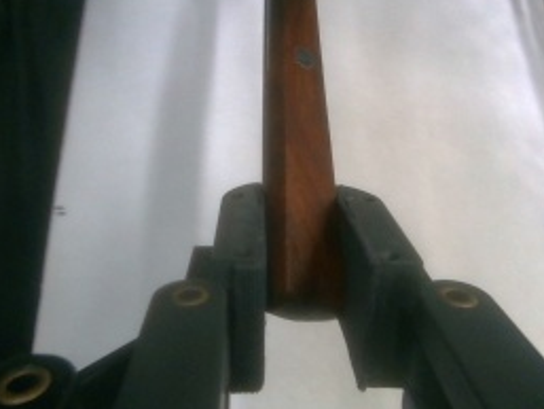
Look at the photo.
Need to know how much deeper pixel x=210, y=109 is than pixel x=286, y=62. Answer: 7.0 cm
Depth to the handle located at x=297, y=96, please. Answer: 8.8 cm
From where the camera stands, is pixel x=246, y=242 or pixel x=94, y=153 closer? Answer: pixel x=246, y=242
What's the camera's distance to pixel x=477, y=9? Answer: 24.2 cm
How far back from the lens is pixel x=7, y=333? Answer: 16.7 cm
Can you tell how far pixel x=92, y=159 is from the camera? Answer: 14.0 cm
